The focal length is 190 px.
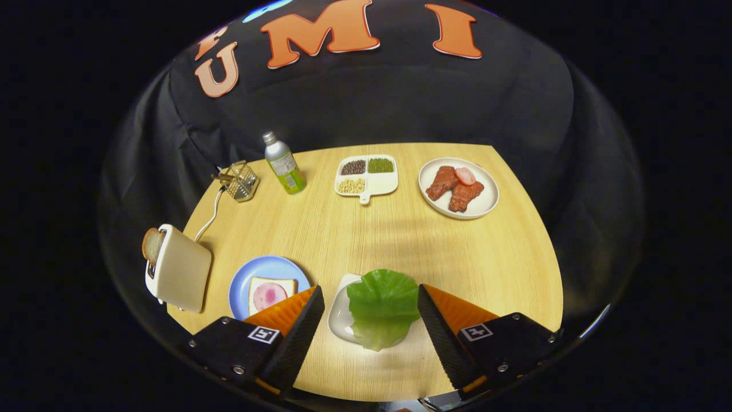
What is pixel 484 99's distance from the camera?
14.86 inches

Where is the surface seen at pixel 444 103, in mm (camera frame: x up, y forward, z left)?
(367, 429, -212)

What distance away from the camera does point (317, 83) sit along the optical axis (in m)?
0.408

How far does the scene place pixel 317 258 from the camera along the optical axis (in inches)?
13.61

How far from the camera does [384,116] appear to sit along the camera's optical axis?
503 mm

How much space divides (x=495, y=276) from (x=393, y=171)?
14.25 inches

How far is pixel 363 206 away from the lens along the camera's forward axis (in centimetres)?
41.1

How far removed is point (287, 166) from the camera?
1.280ft

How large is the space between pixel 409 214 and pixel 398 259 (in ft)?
0.362

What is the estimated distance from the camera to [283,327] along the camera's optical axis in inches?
3.03

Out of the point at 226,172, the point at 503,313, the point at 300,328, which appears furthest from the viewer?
the point at 226,172

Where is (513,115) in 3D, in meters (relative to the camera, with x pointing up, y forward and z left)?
(0.364, 0.389, -0.459)

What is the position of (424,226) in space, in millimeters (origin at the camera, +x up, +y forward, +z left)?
(-29, 356, -103)

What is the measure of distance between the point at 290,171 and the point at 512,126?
0.701 metres

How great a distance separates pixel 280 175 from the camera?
403mm

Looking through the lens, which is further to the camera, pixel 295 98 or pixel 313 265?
pixel 295 98

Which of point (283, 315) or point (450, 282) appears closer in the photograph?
point (283, 315)

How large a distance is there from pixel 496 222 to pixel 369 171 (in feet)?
1.096

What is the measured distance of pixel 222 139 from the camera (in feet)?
2.218

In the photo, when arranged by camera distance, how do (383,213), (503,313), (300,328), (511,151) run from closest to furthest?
(300,328) → (503,313) → (383,213) → (511,151)

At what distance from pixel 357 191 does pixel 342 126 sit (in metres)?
0.305

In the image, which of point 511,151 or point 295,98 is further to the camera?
point 511,151

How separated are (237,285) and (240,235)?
0.171m
